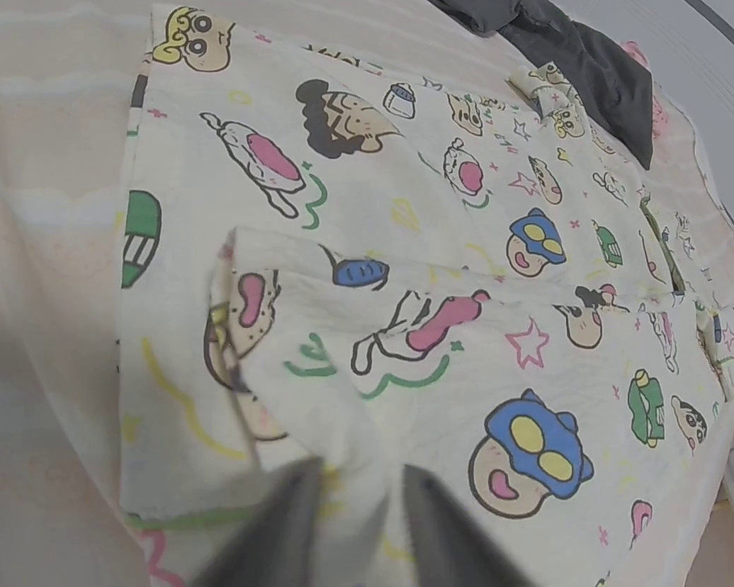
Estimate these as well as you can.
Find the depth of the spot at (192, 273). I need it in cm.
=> 11.0cm
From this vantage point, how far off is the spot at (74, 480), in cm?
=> 7.1cm
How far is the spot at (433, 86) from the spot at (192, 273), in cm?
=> 22.8cm
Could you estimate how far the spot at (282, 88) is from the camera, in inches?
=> 6.7in
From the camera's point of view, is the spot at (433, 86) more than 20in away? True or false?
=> false
